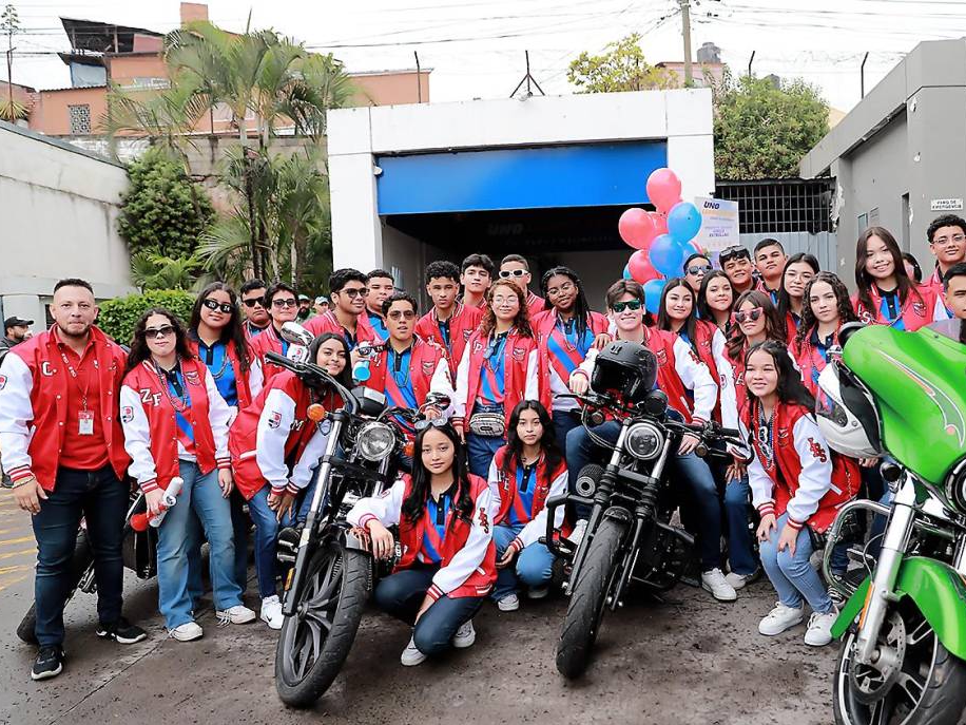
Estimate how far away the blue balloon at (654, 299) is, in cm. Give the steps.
Edge pixels: (657, 279), (648, 312)
Actual size ≈ 32.4 cm
Apparent size = √((657 − 648)² + (312 − 279)²) = 34 px
Focal length ≈ 820 px
Distance = focal length × actual size ÷ apparent size = 820 × 32.4 ÷ 34 = 781.4 cm
